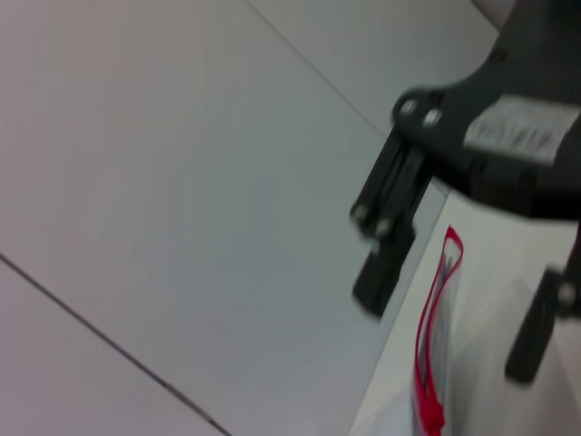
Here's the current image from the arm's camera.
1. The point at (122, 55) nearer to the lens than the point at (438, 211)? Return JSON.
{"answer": true}
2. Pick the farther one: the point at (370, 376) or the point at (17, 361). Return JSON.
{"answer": "point at (370, 376)"}
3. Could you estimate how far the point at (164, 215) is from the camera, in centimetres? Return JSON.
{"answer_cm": 52.3}
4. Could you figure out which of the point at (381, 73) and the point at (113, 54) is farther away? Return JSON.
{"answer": "point at (381, 73)"}
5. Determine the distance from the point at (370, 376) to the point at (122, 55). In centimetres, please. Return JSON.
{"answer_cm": 41.6}
